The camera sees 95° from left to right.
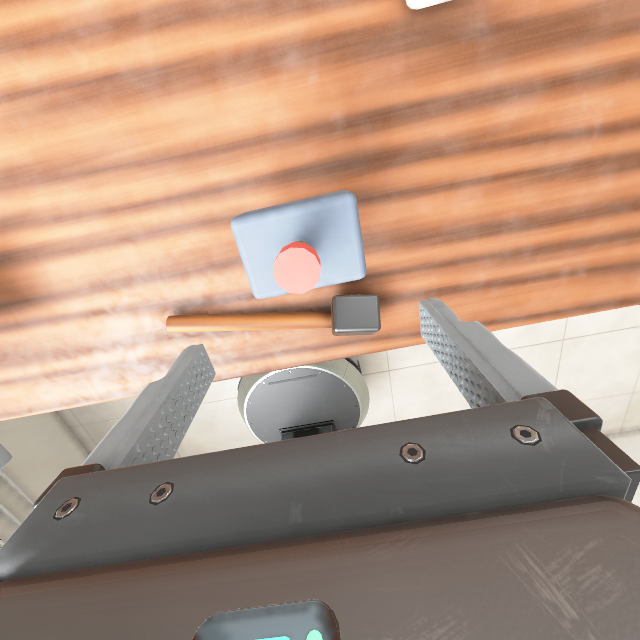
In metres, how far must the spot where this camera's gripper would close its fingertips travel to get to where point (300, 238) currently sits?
0.150

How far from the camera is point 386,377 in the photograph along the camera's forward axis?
1.418 metres

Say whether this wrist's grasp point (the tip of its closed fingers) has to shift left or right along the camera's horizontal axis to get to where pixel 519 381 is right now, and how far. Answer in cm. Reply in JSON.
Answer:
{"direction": "right", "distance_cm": 6.0}

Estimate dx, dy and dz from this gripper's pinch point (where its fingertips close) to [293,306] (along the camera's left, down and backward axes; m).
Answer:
(0.036, -0.031, -0.295)

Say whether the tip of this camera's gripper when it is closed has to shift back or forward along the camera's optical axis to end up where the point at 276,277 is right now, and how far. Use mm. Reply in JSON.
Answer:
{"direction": "forward", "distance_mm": 67}

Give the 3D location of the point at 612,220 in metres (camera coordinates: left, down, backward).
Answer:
(-0.399, -0.136, -0.400)

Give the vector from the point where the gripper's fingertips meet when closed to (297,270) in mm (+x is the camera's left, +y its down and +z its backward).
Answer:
(13, -47, -65)

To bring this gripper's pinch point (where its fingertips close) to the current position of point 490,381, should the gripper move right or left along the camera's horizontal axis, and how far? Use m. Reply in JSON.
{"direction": "right", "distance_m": 0.054}

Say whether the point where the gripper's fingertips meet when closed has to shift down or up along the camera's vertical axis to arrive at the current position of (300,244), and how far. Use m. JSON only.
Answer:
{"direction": "up", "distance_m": 0.067}

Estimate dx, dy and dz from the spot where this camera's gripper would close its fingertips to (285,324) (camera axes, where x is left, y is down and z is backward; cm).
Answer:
(4.7, -0.3, -28.1)

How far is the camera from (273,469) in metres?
0.059

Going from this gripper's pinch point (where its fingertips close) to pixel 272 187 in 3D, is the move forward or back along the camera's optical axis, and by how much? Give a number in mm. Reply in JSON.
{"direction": "forward", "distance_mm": 223}

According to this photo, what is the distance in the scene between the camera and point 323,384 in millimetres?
1115

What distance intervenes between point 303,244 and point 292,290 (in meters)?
0.036

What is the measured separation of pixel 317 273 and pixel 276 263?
3.1 cm

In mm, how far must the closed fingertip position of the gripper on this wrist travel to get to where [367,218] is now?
290

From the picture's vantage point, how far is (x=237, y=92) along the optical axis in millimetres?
333

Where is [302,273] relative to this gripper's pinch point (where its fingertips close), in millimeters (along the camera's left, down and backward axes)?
(9, -45, -66)

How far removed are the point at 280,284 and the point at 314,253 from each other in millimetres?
34

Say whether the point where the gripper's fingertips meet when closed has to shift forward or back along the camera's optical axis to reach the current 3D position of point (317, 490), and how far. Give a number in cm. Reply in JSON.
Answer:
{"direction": "back", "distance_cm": 10.0}
